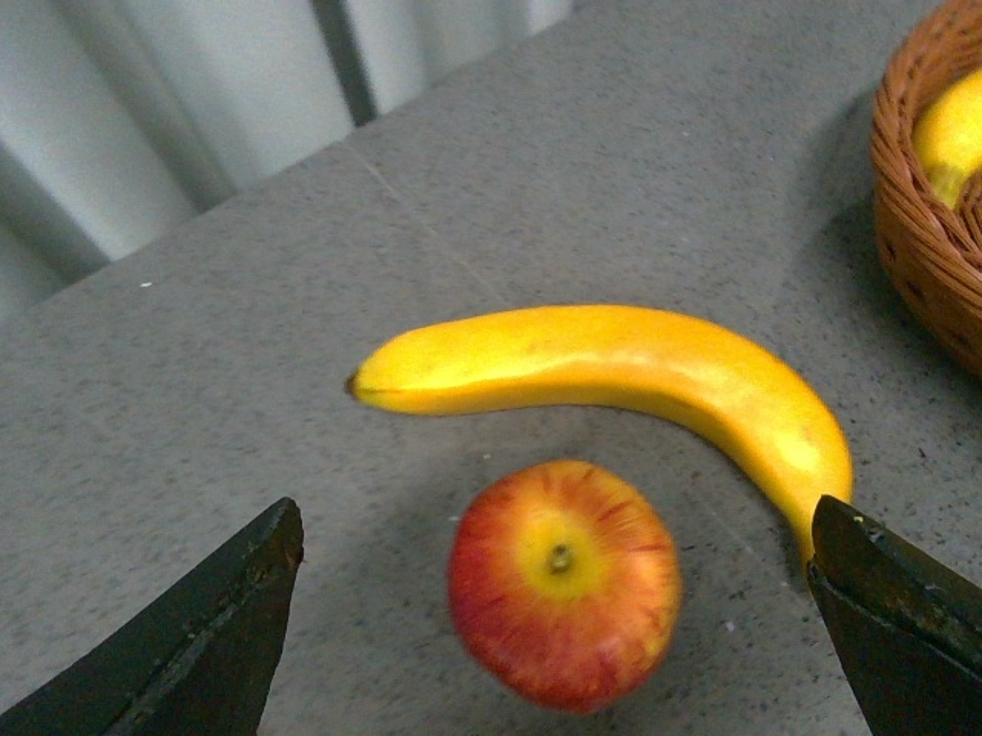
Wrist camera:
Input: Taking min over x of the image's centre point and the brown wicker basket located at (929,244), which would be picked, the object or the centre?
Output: the centre
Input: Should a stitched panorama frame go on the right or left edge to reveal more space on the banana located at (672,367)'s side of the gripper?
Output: right
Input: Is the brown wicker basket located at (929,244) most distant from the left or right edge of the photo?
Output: left
